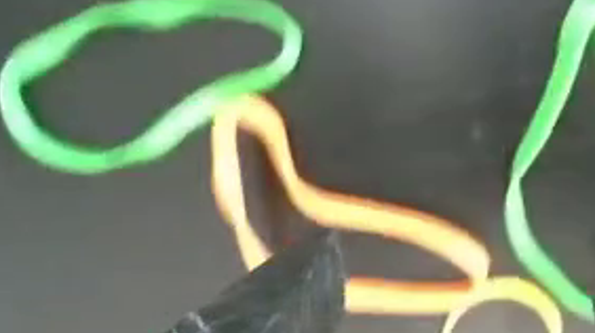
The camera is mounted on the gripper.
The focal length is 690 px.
I'd like the distance from the camera to pixel x=526, y=24.
Answer:
About 0.149 m
How far does the camera sit from pixel x=475, y=241?
Answer:
About 0.158 m
Give the depth of pixel x=446, y=146 relative to the camera.
Answer:
About 0.157 m
Work out how far pixel x=220, y=188 is from the camera's viewpoint.
Answer:
About 0.165 m
please estimate depth for pixel x=498, y=129
Answer:
About 0.154 m
Depth to pixel x=184, y=55, please.
Answer:
About 0.172 m
Measure the straight-line distance from pixel x=526, y=64 to pixel x=475, y=241.
Answer:
About 0.043 m
